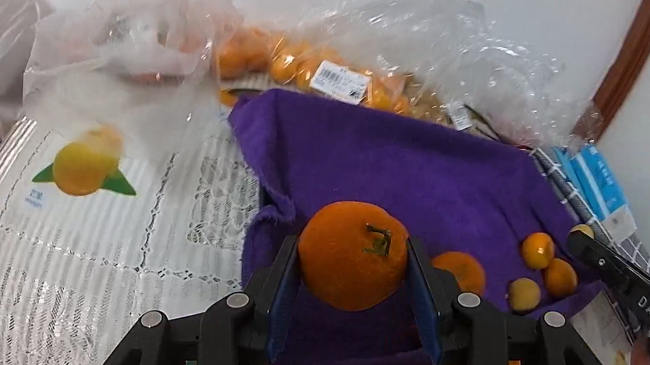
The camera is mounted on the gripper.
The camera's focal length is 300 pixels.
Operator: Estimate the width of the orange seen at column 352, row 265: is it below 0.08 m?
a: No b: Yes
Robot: b
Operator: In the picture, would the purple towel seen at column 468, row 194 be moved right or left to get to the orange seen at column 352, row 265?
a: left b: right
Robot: a
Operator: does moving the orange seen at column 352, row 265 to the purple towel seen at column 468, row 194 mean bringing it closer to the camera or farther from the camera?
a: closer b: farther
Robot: b
